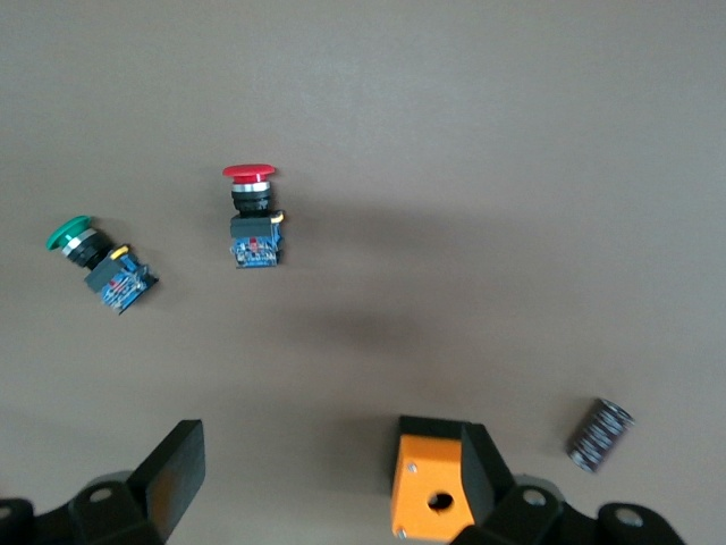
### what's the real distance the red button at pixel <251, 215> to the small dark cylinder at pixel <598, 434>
Approximately 14.1 in.

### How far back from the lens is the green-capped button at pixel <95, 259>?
Approximately 13.7 in.

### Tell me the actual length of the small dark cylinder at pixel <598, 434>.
Approximately 2.6 in.

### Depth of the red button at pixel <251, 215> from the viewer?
Approximately 13.5 in.

